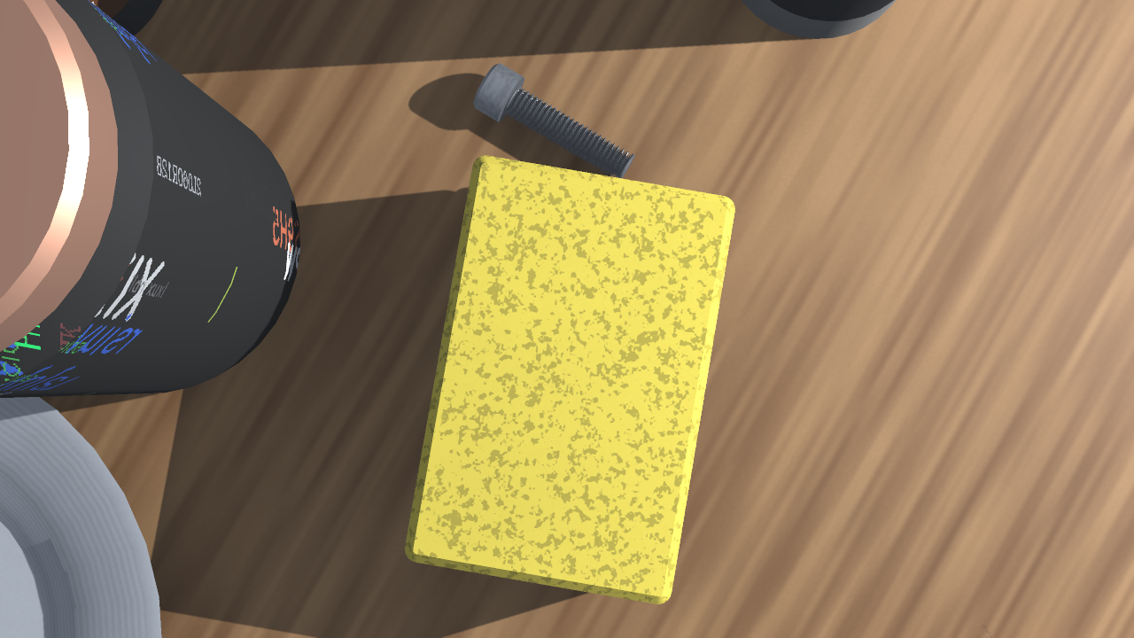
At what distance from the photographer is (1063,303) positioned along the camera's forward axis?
29.8 cm

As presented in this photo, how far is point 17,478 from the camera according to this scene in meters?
0.285

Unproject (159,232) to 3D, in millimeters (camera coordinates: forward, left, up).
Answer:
(195, 65, 14)

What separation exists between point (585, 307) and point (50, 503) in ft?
0.444

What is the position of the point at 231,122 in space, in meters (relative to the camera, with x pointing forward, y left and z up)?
(0.257, 0.071, 0.042)

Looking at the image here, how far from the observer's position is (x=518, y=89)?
0.292m

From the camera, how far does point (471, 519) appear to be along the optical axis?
0.836 feet

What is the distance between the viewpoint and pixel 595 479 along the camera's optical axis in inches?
10.05

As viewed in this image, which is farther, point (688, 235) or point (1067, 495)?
point (1067, 495)

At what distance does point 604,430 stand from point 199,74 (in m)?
0.137

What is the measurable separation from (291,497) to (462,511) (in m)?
0.060

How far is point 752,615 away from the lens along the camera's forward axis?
294 millimetres

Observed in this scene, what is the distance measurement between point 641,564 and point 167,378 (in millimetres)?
108

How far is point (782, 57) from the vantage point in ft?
0.986

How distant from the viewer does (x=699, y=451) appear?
296 millimetres

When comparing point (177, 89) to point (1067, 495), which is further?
point (1067, 495)

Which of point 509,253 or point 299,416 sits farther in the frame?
point 299,416
